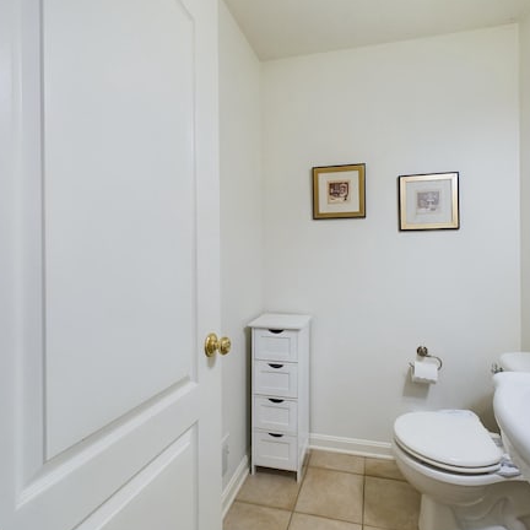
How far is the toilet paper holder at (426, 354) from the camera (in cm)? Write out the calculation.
Endpoints: (415, 350), (442, 362)
Physical size ≈ 16.8 cm
Size in pixels = √((442 - 415)² + (362 - 350)²) = 30 px
Focal length ≈ 310 px
Distance from the camera = focal length × physical size / size in pixels = 310 × 16.8 / 30 = 173.6 cm
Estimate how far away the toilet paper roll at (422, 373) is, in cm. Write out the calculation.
Endpoints: (410, 371), (438, 371)
Physical size ≈ 15.2 cm
Size in pixels = 438 - 410 = 28 px
Distance from the camera = focal length × physical size / size in pixels = 310 × 15.2 / 28 = 168.3 cm
